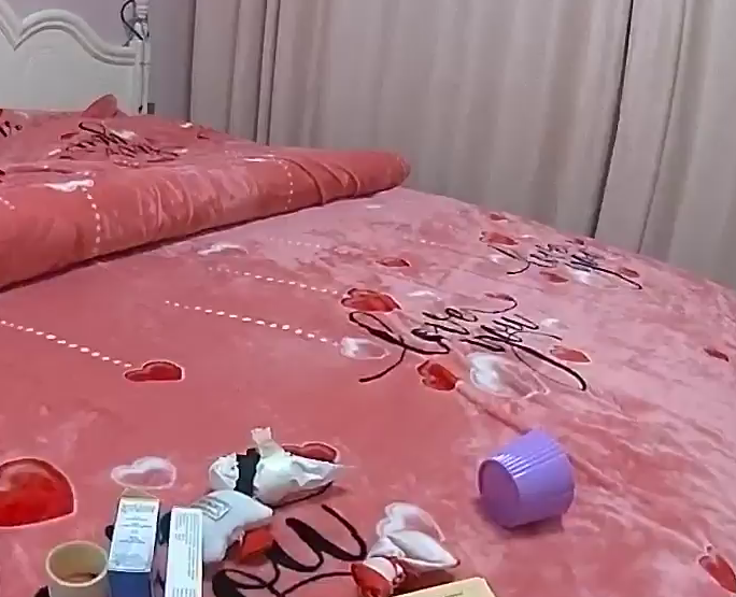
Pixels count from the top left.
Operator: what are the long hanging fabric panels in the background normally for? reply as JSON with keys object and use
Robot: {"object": "curtains", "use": "covering a window to block light and give privacy"}
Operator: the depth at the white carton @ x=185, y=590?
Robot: ~11.3 inches.
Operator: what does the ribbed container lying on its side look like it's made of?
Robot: Purple plastic, most likely
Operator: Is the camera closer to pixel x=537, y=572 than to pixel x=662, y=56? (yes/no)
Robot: Yes.
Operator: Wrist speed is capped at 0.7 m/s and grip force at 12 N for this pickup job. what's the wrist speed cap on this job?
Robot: The wrist speed cap is 0.7 m/s.
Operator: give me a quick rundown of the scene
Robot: A bed with a pinkish-red cover printed with hearts and cursive lettering fills most of the view, with part of the bedding folded over toward the headboard. Small boxes, a round tan container, some white packets and a purple ribbed cup sit near the front. Pale curtains hang behind it.
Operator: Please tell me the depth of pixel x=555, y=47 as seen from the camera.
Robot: ~74.5 inches.
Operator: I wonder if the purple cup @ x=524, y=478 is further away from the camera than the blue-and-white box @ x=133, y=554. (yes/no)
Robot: Yes.
